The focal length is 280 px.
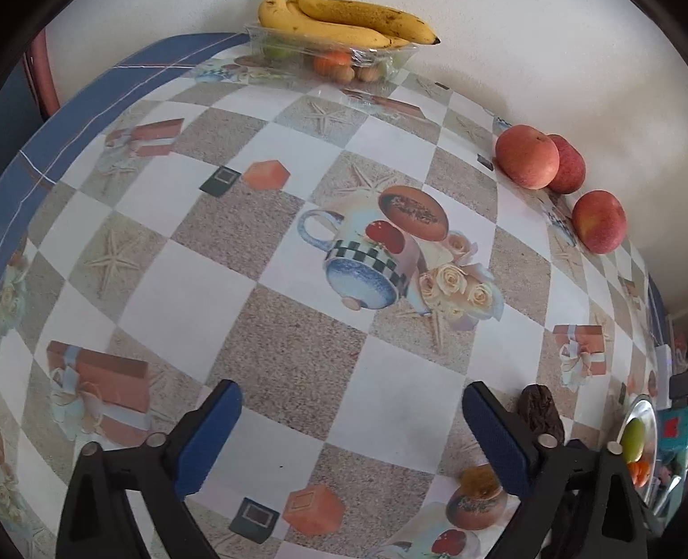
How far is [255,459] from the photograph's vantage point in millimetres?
108

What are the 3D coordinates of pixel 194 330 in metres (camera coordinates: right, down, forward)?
(-0.079, 0.025, 0.127)

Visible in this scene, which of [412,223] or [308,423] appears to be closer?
[308,423]

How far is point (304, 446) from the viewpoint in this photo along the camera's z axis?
0.115m

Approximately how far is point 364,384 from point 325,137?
181mm

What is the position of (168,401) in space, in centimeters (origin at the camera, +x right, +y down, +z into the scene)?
(-9.1, 6.0, 10.9)

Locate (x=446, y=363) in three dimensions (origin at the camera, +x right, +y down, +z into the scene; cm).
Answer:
(6.0, 4.8, 14.8)

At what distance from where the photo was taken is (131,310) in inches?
4.80

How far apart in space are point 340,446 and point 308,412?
0.079 feet

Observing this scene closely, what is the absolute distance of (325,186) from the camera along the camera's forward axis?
179mm

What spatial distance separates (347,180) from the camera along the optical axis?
18.4 centimetres

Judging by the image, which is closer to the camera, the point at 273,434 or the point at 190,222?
the point at 273,434

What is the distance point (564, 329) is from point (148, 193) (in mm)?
343

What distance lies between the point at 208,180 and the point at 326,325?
0.128 meters

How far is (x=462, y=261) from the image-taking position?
178mm

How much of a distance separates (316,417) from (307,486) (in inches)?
1.48

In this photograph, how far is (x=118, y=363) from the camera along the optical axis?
0.356 feet

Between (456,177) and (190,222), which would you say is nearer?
(190,222)

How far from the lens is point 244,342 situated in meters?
0.131

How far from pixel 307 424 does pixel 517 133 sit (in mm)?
306

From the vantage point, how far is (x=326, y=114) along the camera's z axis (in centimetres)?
21.2
